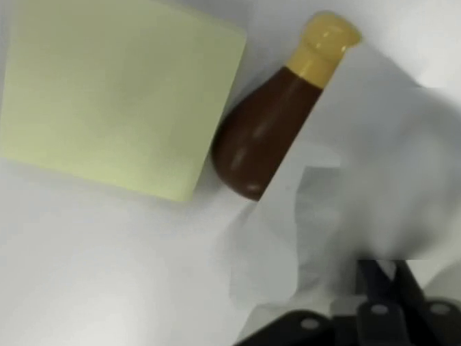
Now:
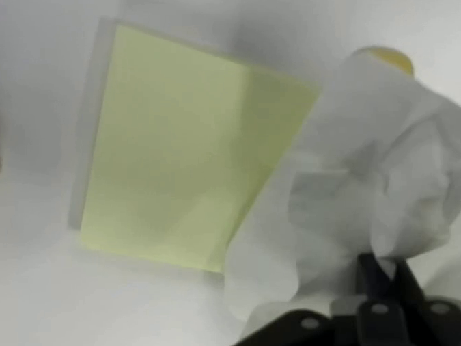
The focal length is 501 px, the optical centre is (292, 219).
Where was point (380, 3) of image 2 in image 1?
out of view
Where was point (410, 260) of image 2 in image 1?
moved
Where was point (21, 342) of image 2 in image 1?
out of view
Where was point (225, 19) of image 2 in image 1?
out of view
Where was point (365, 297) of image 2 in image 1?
on the gripper
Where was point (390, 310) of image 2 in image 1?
on the gripper
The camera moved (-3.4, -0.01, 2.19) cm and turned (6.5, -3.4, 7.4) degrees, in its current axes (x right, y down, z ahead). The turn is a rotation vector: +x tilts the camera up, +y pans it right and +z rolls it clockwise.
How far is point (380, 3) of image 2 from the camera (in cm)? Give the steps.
Same point in image 1: out of view, so can't triangulate
Estimated depth ≈ 16.8 cm
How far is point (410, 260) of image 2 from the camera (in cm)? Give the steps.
Same point in image 1: it moved, so can't triangulate
Estimated depth ≈ 15.7 cm
